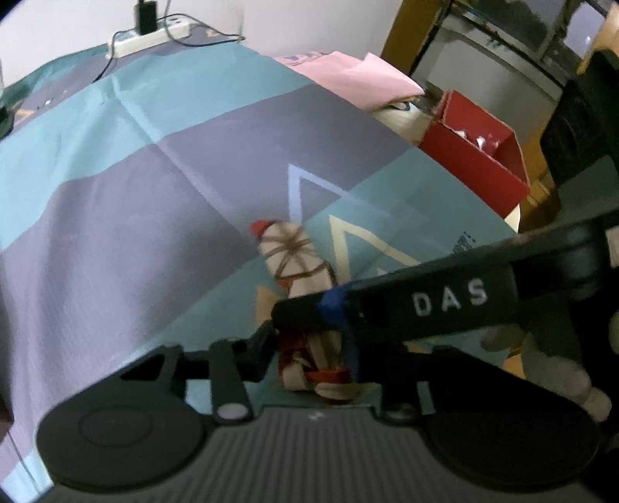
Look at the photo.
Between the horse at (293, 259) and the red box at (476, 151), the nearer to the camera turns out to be the horse.
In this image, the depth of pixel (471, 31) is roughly 141.3 cm.
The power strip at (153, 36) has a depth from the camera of 33.7 cm.
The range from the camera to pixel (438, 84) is 191.3 cm.
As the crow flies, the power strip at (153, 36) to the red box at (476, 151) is 58.2 cm.
